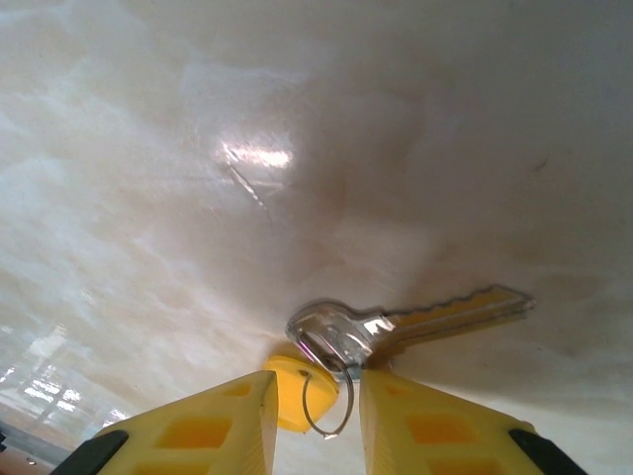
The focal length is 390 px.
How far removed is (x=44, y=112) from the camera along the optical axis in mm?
77

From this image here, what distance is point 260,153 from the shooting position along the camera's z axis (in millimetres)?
66

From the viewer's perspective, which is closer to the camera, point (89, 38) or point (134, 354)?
point (89, 38)

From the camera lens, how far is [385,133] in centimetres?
5.7

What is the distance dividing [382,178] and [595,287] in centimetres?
3.9

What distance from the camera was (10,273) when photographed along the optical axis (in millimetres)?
129

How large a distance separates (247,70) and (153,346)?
0.103 m

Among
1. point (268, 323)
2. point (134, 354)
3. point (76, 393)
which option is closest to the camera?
point (268, 323)

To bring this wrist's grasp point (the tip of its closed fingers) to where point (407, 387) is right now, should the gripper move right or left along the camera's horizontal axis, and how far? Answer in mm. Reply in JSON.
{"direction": "right", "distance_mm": 18}

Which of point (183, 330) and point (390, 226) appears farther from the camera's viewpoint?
point (183, 330)

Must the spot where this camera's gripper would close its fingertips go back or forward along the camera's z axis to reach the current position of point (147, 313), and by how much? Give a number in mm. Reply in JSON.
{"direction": "forward", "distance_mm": 22}

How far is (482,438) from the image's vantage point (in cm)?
6.1

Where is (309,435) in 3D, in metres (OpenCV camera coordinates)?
(-0.003, 0.067, 0.134)

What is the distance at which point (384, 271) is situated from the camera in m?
0.075

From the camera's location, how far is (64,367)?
0.173 m

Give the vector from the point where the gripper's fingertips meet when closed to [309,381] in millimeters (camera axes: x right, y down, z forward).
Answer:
(-3, 2, 11)

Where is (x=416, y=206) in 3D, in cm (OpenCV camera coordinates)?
(1.6, -0.6, 6.3)

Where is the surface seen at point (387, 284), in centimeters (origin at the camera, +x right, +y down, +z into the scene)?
(1.4, 0.8, 7.6)

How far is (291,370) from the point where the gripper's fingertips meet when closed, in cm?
1.3

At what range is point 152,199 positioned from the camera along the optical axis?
83 mm

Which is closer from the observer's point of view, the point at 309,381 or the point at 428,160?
the point at 428,160

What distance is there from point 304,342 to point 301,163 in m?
0.049

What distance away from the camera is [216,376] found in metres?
0.128

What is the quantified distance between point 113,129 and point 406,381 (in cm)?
7.8

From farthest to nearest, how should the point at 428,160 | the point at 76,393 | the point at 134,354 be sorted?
the point at 76,393 → the point at 134,354 → the point at 428,160

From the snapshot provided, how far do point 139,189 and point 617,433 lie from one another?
0.114 metres

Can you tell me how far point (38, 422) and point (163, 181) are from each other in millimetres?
282
